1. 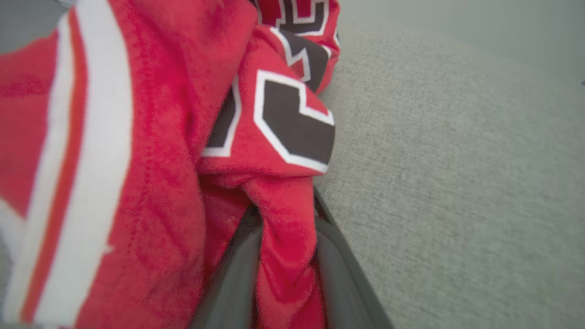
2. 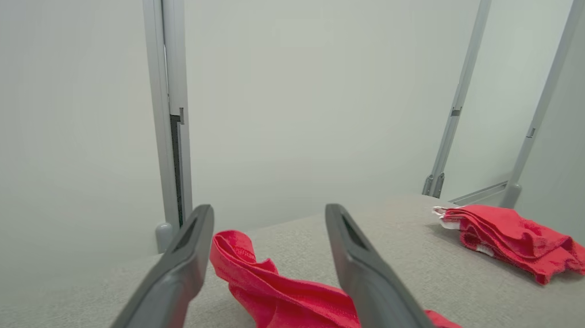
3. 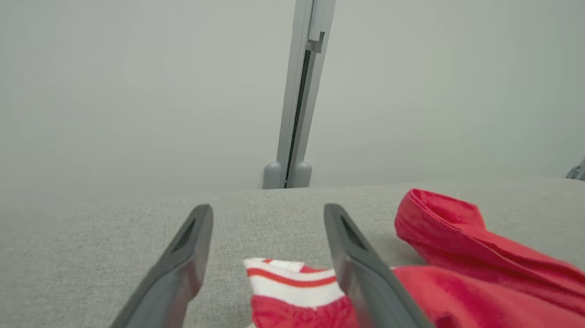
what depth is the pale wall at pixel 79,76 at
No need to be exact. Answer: I'd estimate 0.45 m.
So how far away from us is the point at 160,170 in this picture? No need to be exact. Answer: 0.57 m from the camera.
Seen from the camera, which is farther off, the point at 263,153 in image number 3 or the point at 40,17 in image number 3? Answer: Probably the point at 263,153 in image number 3.
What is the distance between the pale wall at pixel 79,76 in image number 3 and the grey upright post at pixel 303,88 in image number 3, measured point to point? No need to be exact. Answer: Looks like 0.40 m.
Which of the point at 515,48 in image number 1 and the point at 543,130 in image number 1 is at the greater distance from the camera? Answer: The point at 515,48 in image number 1 lies farther out.
